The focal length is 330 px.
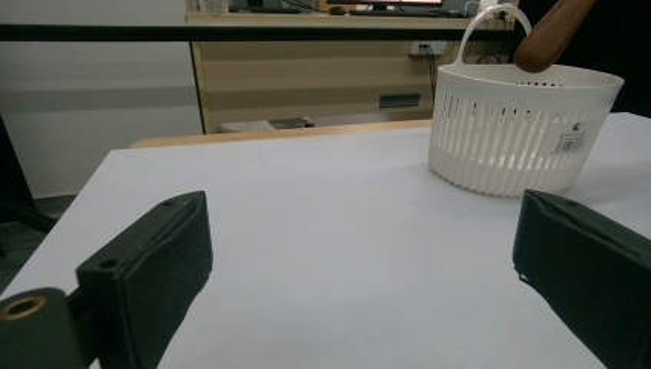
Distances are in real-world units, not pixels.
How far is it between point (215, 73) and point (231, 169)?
110.0cm

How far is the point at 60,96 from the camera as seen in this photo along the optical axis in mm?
1156

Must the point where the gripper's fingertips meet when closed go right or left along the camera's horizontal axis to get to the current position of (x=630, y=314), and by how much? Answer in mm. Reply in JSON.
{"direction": "right", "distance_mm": 48}

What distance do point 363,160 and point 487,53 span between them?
5.007 ft

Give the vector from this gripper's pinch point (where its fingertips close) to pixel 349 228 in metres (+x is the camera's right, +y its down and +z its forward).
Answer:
(0.008, 0.026, 0.143)

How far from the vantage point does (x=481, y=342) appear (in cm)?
17.0

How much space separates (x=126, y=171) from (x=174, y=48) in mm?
1066

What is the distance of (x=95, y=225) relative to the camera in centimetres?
25.3

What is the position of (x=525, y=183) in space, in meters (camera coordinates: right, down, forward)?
(0.175, -0.001, 0.290)

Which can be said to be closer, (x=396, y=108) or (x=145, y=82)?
(x=145, y=82)

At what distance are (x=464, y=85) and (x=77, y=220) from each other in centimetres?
33.1

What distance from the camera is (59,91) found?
1150mm

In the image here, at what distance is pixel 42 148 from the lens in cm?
120.3

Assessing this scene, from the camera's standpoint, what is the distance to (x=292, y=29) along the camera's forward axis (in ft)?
3.394

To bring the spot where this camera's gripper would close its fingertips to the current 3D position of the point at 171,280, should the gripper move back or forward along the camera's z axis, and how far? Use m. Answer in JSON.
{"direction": "back", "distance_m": 0.042}

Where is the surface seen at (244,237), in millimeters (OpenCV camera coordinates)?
(-59, 38, 243)

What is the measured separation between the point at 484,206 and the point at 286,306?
0.196 meters

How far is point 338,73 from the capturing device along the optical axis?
1448mm

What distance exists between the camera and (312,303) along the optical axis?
190 millimetres

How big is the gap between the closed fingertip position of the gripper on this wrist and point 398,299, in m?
0.106

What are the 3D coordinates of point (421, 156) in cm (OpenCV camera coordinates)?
(11.0, -3.3, 38.6)

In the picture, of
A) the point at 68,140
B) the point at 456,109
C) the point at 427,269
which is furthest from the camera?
the point at 68,140

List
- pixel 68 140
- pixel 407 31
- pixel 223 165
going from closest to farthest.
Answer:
1. pixel 223 165
2. pixel 407 31
3. pixel 68 140

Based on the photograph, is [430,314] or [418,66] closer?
[430,314]

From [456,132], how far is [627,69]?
1.049 metres

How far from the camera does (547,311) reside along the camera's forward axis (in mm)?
188

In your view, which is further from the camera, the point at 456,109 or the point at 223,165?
the point at 223,165
